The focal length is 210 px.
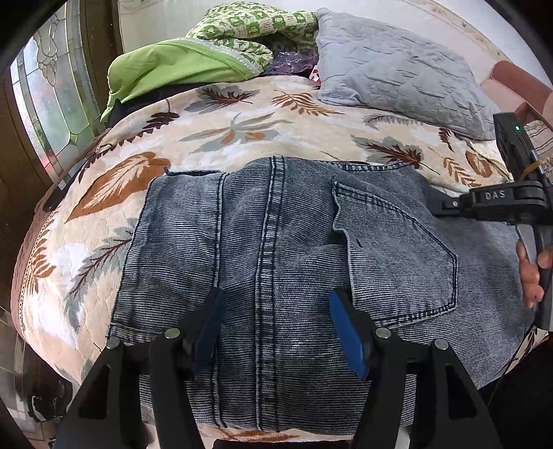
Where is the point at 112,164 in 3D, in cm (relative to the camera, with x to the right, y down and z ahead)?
(-25.3, -11.4, 24.2)

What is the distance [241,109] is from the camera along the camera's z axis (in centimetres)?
35.8

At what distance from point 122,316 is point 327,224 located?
5.95 inches

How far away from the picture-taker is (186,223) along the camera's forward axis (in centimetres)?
13.8

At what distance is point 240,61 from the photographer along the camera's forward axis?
368 millimetres

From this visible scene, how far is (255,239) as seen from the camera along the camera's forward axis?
0.132m

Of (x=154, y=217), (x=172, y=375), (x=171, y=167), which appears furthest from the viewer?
(x=171, y=167)

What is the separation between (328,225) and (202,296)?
3.70 inches

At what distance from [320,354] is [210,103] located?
0.484 meters

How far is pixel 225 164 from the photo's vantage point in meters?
0.224

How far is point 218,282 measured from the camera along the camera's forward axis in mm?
121

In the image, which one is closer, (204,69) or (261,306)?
(261,306)

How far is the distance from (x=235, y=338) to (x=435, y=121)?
65.8 cm

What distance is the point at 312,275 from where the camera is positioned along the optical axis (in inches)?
4.76

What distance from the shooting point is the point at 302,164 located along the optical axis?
163 millimetres

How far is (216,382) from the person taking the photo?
0.292 feet

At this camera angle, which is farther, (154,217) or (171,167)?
(171,167)

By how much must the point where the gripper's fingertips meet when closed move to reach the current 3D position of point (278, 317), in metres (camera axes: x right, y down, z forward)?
(0.002, 0.008, -0.023)

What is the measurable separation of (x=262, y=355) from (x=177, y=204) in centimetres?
11.8

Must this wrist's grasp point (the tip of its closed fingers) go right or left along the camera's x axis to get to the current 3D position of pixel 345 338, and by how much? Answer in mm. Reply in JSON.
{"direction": "right", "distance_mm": 30}

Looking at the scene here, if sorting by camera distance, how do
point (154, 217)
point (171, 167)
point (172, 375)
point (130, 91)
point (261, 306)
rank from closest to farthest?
point (172, 375) → point (261, 306) → point (154, 217) → point (171, 167) → point (130, 91)

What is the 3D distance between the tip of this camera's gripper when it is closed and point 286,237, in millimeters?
35

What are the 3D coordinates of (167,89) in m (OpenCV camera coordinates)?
(-0.240, -0.330, 0.342)

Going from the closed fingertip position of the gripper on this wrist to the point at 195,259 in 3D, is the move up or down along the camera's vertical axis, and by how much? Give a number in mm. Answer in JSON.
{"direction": "up", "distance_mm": 21}

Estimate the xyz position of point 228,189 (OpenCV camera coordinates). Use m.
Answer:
(-0.034, -0.035, 0.147)

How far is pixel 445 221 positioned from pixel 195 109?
47.6 cm

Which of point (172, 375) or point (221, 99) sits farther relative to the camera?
point (221, 99)
